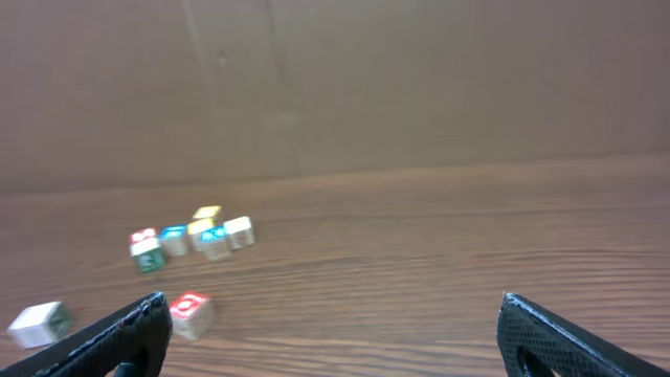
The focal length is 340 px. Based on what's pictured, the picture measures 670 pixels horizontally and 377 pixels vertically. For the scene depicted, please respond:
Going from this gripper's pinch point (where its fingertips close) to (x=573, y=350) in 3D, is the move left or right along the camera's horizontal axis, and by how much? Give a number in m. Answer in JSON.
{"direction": "right", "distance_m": 0.048}

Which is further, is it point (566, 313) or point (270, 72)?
point (270, 72)

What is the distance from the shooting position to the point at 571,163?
54.9cm

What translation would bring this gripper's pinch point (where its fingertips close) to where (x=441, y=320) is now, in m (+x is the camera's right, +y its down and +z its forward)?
(0.100, 0.087, 0.213)

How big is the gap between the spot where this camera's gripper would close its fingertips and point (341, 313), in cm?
25.3

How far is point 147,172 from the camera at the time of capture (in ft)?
2.32

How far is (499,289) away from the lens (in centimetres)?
33.2

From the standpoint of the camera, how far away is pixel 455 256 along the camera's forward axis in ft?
1.26

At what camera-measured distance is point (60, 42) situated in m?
0.61

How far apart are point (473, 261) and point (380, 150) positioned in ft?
0.93

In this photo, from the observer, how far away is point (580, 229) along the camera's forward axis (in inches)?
15.60

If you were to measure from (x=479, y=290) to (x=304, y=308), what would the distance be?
0.18m

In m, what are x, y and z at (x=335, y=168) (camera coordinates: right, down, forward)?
(0.006, -0.035, 0.634)

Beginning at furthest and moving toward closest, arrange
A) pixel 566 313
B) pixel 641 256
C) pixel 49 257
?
pixel 49 257 → pixel 641 256 → pixel 566 313

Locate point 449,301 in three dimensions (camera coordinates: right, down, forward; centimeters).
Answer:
(11.4, 11.0, 32.7)

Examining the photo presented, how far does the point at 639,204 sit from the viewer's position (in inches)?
16.75

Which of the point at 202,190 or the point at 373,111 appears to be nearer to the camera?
the point at 373,111

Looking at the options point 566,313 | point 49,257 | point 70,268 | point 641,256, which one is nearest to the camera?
point 566,313

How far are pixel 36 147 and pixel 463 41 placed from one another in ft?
2.89

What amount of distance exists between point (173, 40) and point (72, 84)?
0.800 feet

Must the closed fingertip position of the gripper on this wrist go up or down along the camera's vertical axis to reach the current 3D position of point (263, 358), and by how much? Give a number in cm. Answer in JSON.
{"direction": "down", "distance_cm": 11.6}

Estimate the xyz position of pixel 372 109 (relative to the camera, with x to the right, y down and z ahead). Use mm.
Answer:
(68, -131, 575)

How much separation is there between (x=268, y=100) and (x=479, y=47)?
1.150 feet

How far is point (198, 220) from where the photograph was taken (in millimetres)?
488

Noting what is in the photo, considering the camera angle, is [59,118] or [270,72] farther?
[59,118]

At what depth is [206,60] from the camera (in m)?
0.58

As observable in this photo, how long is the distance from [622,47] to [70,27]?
893mm
